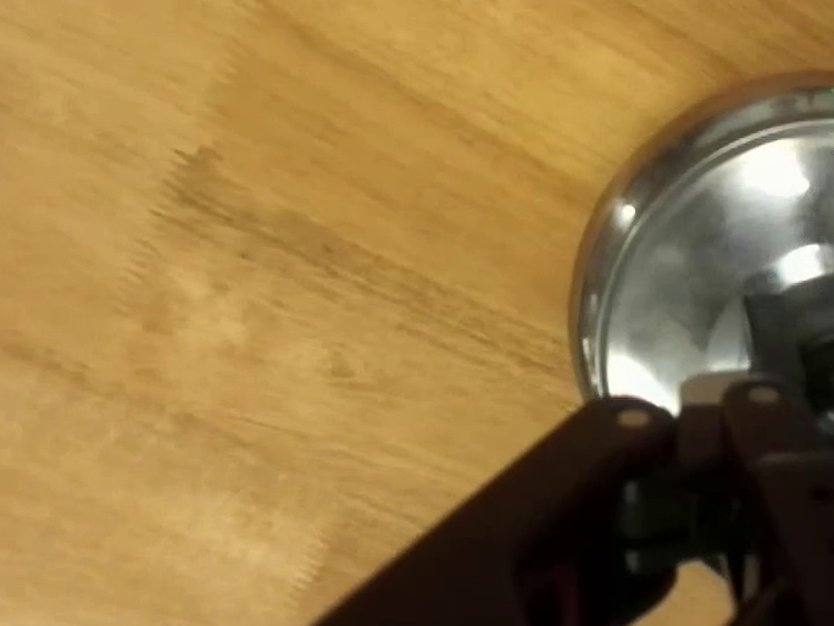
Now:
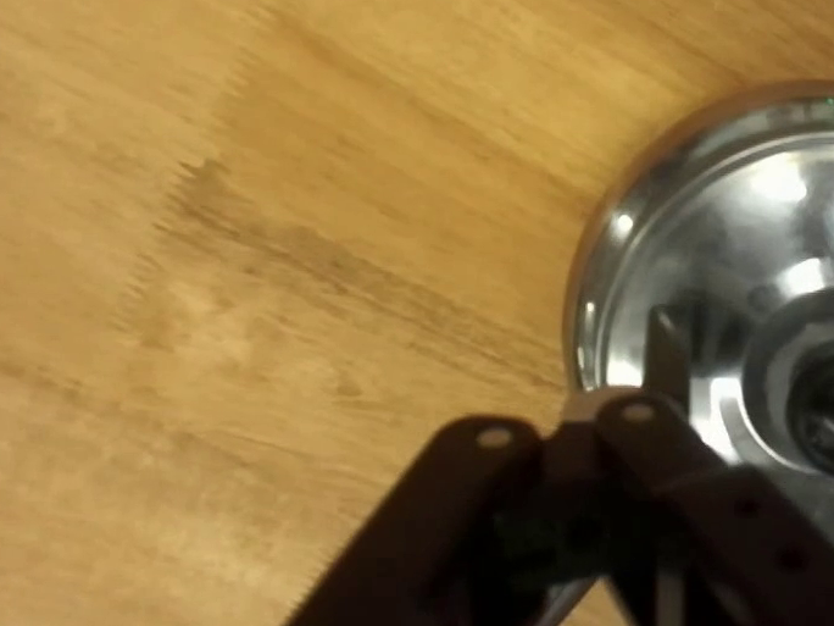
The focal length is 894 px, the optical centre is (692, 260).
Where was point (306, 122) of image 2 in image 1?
[294, 109]
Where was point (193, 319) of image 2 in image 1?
[190, 302]
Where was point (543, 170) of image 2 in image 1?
[525, 152]
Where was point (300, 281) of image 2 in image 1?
[292, 265]
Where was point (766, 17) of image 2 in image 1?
out of view
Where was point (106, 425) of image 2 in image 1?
[111, 406]
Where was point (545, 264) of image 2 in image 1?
[530, 245]
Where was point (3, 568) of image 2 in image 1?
[18, 544]
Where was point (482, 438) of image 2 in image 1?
on the gripper
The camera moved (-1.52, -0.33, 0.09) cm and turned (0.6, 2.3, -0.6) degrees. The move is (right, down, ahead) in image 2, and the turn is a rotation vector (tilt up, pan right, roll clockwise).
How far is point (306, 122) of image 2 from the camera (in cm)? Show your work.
Match in image 1: (294, 109)
Lens distortion: small
Without the rotation = (294, 109) rotated by (-0.6, -2.3, 0.6) degrees = (253, 111)
Shift in x = 253 − 306 = -53 px
Pixels from centre = 253 − 692 = -439 px
Depth = (focal length × move right − pixels from centre × move ahead) / shift = (894 × (-1.52) − (-439) × 0.09) / (-53) = (-1358.88 − (-39.51)) / (-53) = -1319.37 / (-53) = 24.9 cm
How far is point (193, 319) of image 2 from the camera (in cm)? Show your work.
Match in image 1: (190, 302)
Lens distortion: small
Without the rotation = (190, 302) rotated by (-0.6, -2.3, 0.6) degrees = (141, 307)
Shift in x = 141 − 193 = -52 px
Pixels from centre = 141 − 692 = -551 px
Depth = (focal length × move right − pixels from centre × move ahead) / shift = (894 × (-1.52) − (-551) × 0.09) / (-52) = (-1358.88 − (-49.59)) / (-52) = -1309.29 / (-52) = 25.2 cm
